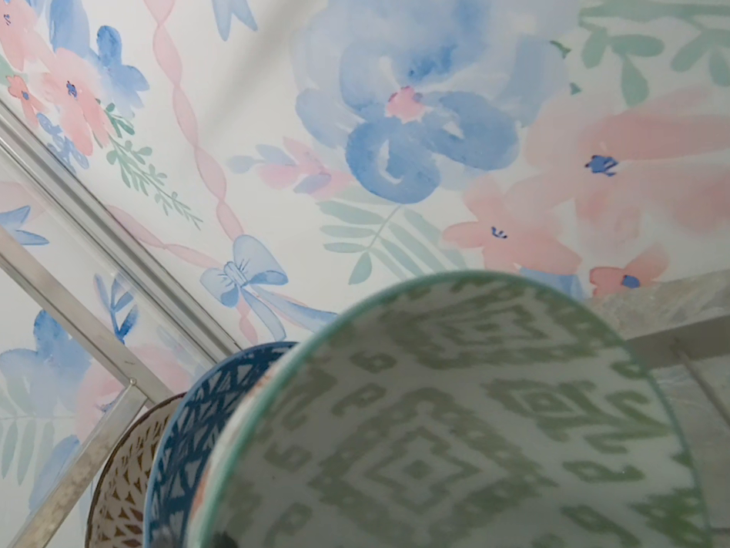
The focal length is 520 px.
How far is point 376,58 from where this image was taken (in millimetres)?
312

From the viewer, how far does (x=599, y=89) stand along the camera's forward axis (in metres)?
0.284

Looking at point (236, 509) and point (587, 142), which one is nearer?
point (236, 509)

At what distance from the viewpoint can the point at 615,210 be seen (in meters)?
0.320

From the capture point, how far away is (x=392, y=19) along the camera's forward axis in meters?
0.295

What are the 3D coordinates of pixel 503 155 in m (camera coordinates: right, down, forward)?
(0.069, -0.061, 0.324)

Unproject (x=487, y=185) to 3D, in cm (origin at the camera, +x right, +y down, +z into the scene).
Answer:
(6.4, -4.8, 34.0)

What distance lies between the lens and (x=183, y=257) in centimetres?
55.3

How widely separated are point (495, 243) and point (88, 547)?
28.6cm

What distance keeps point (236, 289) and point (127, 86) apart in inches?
8.93

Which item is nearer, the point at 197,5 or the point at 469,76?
the point at 469,76

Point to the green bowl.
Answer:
[453, 497]

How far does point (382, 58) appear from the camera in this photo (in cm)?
31.2

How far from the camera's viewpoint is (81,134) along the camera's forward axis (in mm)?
481

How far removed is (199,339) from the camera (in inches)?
24.15

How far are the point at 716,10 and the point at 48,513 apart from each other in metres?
0.326

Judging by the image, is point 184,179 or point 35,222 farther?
point 35,222

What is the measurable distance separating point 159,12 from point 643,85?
0.935 ft
